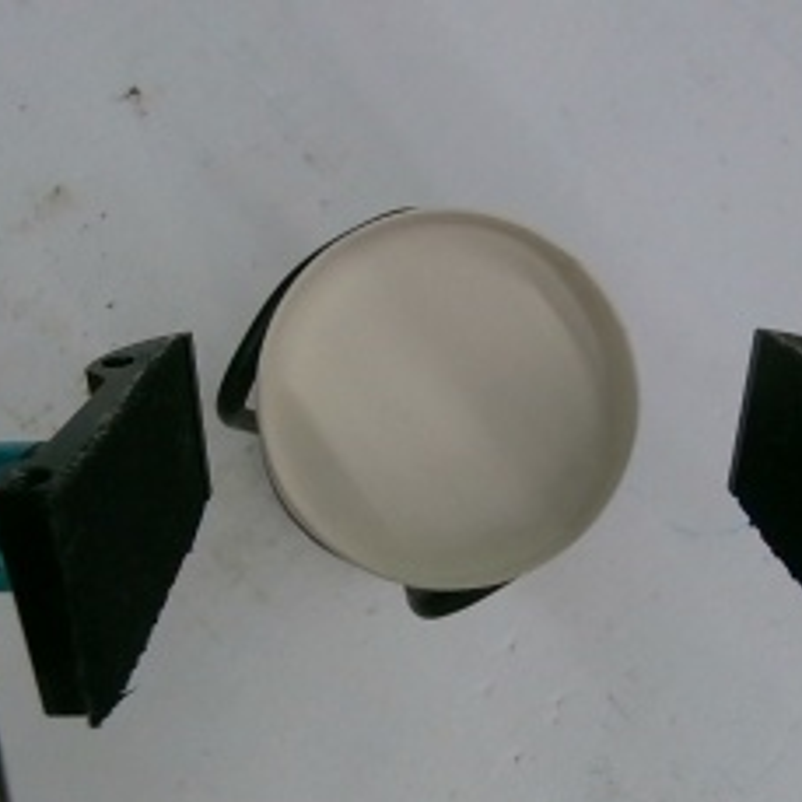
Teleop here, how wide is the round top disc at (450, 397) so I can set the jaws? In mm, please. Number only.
58
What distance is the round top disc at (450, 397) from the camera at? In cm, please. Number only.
11.8
